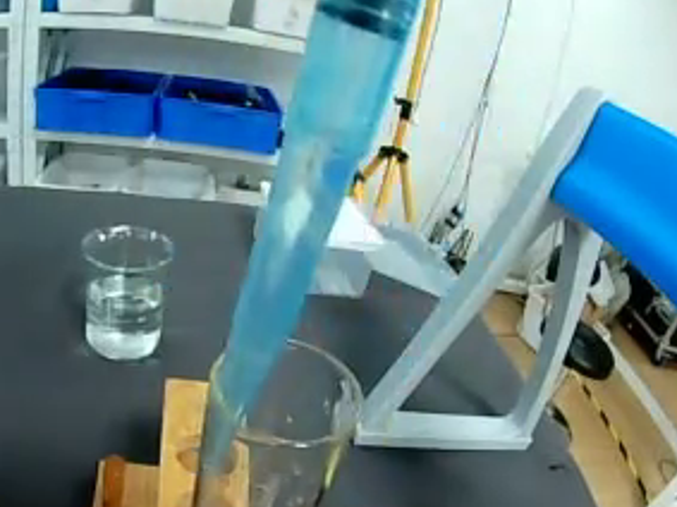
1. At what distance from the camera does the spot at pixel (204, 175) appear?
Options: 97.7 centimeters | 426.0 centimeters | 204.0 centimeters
204.0 centimeters
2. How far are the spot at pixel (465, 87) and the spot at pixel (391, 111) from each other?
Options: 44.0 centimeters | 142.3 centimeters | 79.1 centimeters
44.0 centimeters
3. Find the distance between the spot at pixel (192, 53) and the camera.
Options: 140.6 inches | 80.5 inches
80.5 inches
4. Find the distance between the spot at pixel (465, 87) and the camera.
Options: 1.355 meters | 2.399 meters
2.399 meters
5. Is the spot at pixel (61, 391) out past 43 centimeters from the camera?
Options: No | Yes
No
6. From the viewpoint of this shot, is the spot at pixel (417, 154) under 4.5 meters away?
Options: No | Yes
Yes
